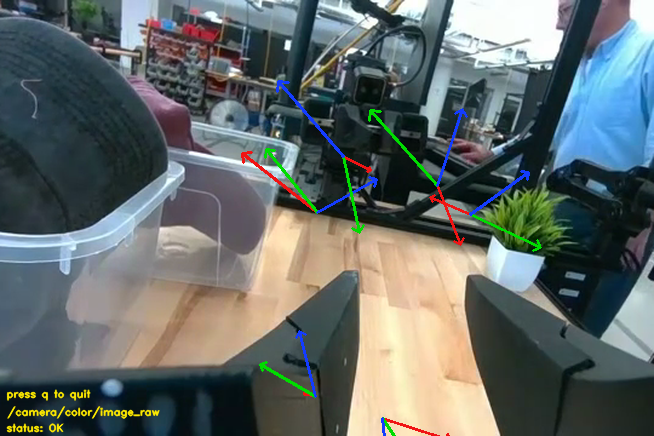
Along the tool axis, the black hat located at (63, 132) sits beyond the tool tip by 128 mm.
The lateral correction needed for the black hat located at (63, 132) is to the left.
